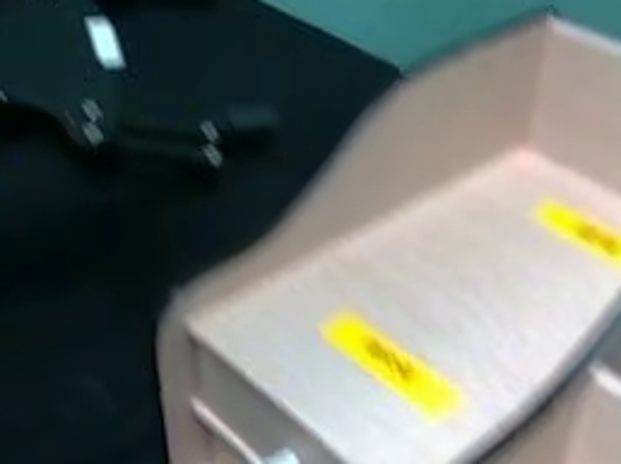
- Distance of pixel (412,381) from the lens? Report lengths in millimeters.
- Maybe 289 mm.
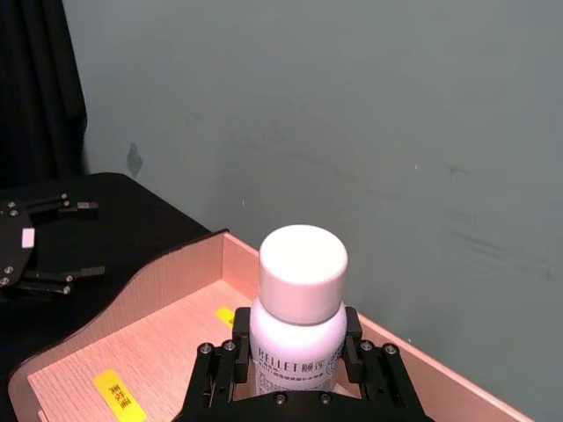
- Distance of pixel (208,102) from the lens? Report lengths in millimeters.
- Maybe 530 mm.
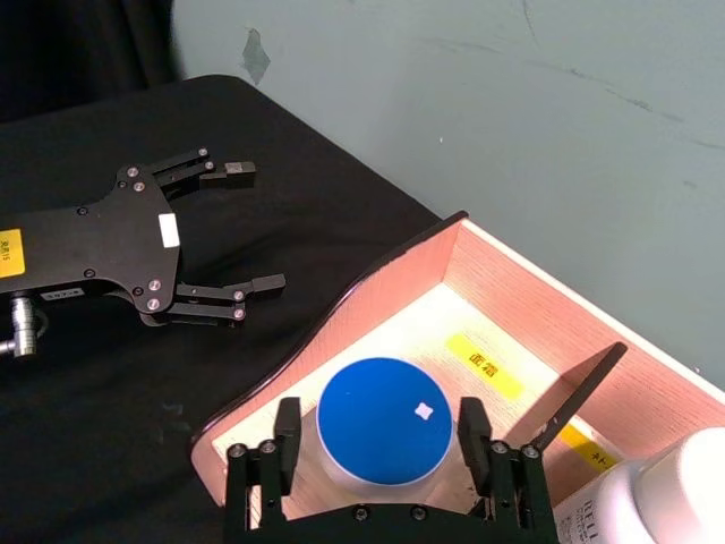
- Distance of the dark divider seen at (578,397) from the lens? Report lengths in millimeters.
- Maybe 193 mm.
